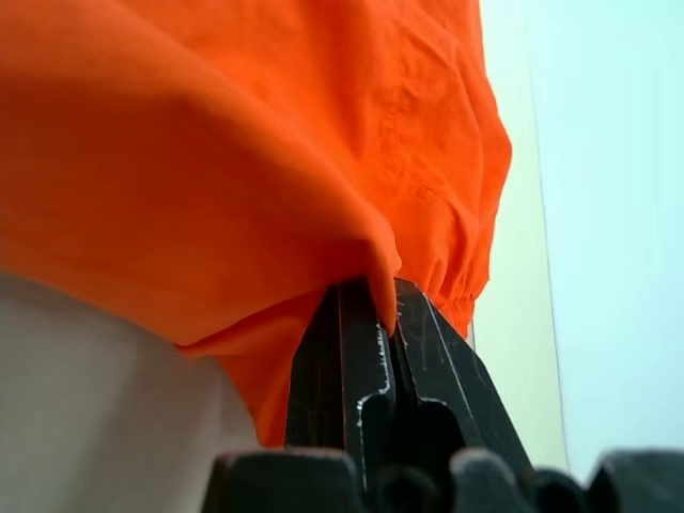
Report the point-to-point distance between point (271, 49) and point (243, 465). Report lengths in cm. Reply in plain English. About 8.8 cm apart.
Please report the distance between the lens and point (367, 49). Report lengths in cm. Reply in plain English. 11.2 cm from the camera.
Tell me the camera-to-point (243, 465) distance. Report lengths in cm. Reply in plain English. Roughly 4.6 cm from the viewpoint.
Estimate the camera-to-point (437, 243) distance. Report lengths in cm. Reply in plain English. Depth: 11.9 cm.
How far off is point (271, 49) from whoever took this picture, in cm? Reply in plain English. It's roughly 9.8 cm from the lens.
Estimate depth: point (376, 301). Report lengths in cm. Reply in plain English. 6.9 cm or so.
